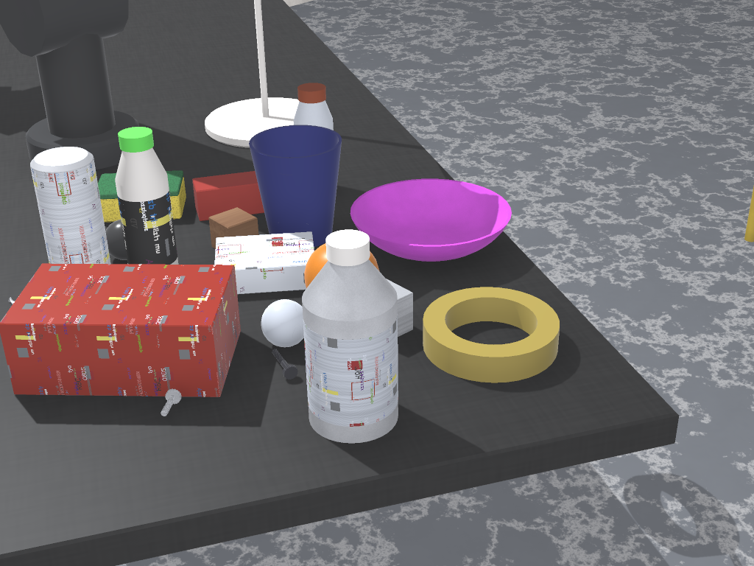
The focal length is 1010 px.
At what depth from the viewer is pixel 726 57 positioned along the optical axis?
3895 millimetres

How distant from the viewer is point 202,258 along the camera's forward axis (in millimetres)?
995

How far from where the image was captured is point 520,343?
804mm

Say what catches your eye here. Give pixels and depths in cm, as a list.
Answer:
- block (227,194): 106.3 cm

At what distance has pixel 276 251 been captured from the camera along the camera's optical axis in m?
0.947

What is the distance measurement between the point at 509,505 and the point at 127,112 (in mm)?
881

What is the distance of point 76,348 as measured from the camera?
0.772 m

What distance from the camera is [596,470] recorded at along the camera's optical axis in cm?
176.7

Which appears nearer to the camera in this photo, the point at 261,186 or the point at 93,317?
the point at 93,317

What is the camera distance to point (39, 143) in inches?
46.62

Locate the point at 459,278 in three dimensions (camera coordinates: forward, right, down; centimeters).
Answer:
(95.1, 7.8, -0.4)

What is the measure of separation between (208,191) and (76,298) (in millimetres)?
288

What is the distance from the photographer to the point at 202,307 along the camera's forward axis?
30.71 inches

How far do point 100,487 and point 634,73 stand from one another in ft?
11.088

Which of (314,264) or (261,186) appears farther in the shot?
(261,186)

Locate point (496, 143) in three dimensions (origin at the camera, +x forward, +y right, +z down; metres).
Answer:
(3.146, 0.371, -0.433)

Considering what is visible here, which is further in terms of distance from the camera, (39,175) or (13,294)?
(13,294)

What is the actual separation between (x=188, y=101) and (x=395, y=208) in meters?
0.492
